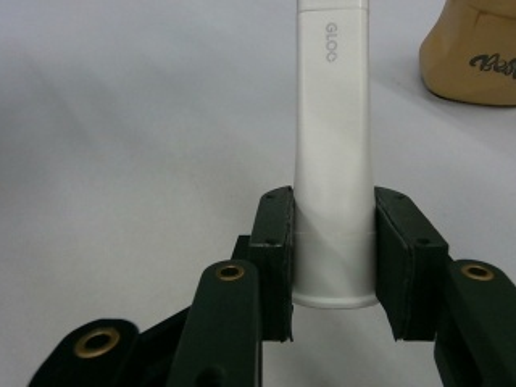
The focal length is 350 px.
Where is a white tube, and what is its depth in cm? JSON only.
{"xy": [332, 173], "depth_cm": 7.7}
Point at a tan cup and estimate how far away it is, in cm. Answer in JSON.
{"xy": [492, 47], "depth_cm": 19.4}
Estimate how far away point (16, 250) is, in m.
0.166
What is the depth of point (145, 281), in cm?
15.6
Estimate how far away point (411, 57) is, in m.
0.266
